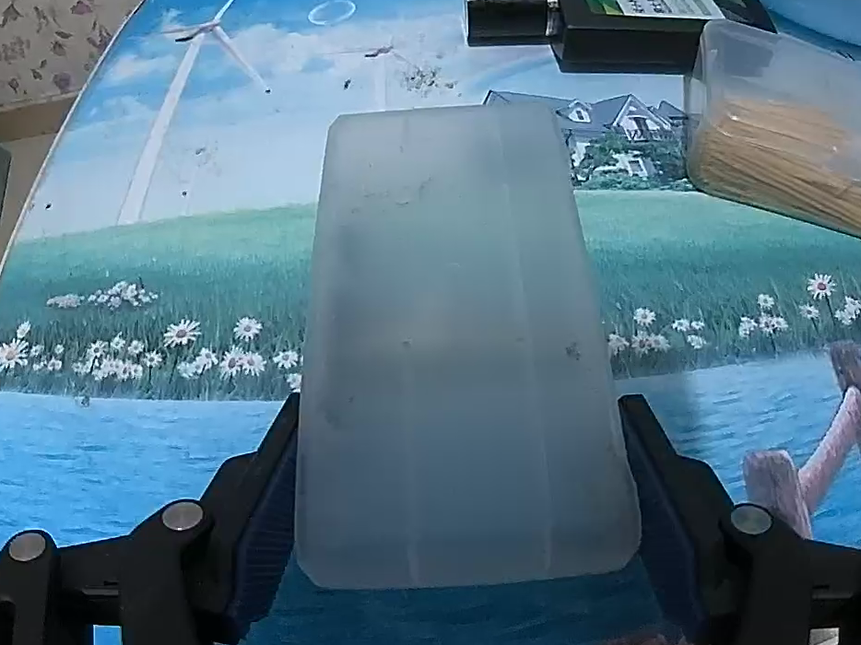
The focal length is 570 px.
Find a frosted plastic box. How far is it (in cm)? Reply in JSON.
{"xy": [460, 429], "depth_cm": 9.7}
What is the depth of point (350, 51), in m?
0.212
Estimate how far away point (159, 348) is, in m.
0.139
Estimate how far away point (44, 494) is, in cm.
11.4
